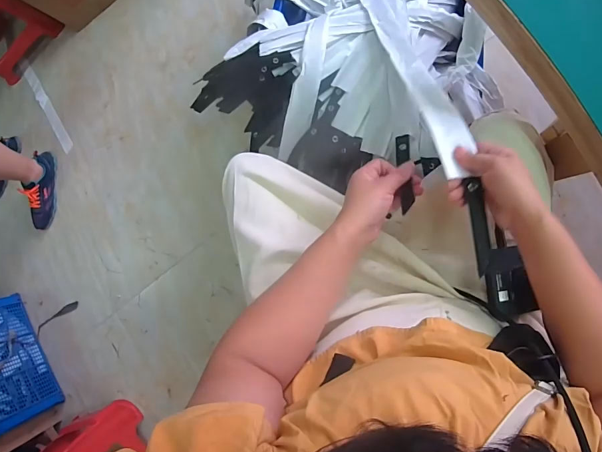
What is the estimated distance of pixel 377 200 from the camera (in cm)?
43.7

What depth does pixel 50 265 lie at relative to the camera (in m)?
1.303

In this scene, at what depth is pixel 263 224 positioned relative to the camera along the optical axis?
1.810 feet

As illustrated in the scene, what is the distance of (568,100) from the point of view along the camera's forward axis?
0.347 metres

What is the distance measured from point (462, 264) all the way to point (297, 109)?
1.187 ft

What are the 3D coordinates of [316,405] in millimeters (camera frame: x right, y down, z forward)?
(8, 119, 252)

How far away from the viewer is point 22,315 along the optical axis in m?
1.294

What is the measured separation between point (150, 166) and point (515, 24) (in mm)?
1079

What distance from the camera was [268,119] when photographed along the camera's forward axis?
0.704m

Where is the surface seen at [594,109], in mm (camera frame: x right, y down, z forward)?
(299, -119, 328)

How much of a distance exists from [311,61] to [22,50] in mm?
1284

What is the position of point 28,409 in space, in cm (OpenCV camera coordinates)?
(-100.2, 66.1, 112.5)

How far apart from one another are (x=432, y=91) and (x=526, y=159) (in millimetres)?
142

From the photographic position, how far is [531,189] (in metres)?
0.337

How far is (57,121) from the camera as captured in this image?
4.135 feet

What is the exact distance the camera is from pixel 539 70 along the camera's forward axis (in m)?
0.365

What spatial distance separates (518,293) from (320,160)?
38.8cm
